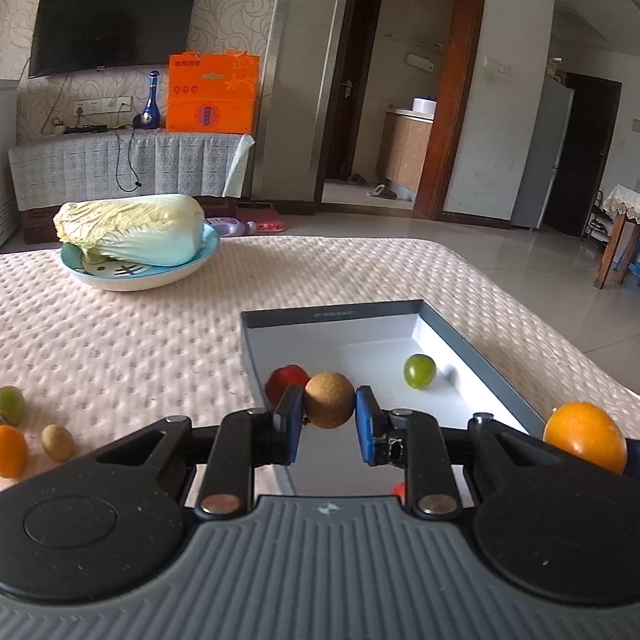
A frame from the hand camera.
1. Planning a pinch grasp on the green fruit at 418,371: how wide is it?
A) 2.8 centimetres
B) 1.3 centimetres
A) 2.8 centimetres
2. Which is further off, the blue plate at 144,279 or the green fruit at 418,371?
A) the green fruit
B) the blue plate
B) the blue plate
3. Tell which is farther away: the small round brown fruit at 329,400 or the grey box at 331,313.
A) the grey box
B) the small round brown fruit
A) the grey box
